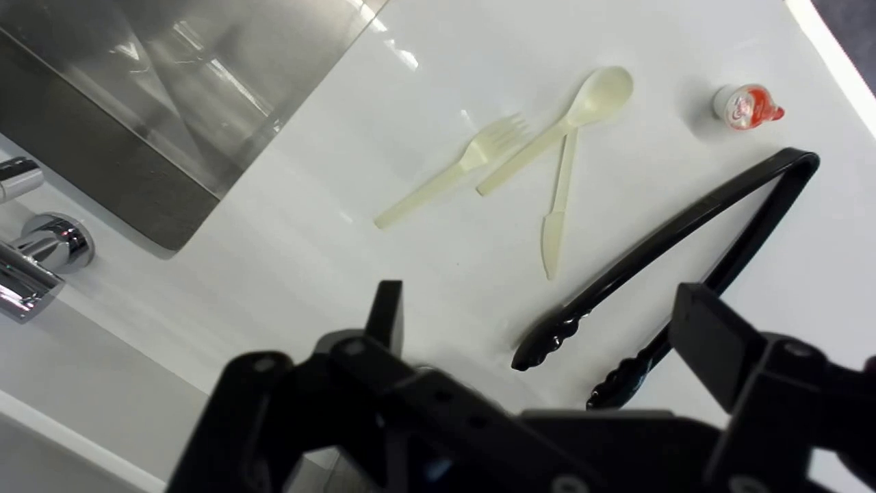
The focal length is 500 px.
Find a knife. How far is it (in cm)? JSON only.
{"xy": [551, 228], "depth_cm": 43.8}
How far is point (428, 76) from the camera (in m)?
0.387
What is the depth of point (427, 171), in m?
0.415
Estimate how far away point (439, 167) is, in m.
0.414
